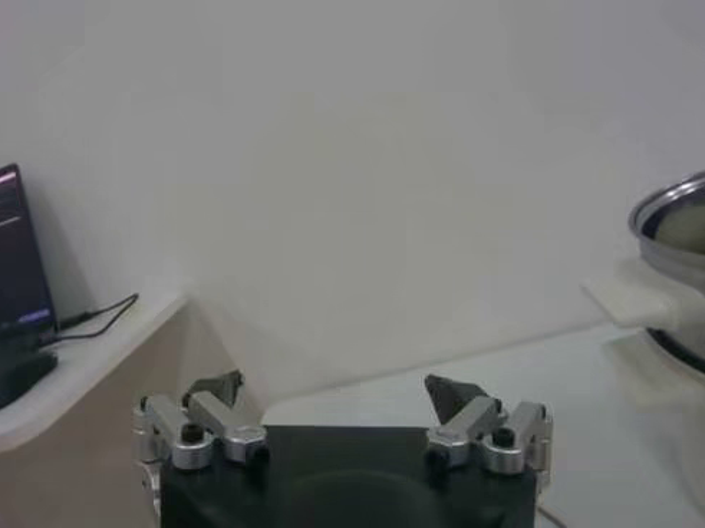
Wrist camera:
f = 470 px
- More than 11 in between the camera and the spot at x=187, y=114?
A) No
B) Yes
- B
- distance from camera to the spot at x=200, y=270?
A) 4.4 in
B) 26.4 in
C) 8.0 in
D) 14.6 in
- B
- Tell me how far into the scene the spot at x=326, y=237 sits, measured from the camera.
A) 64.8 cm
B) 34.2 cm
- A
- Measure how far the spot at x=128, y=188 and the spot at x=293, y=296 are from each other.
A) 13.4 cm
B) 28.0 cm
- B
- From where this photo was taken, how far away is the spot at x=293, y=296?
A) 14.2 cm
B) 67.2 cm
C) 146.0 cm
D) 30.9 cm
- B
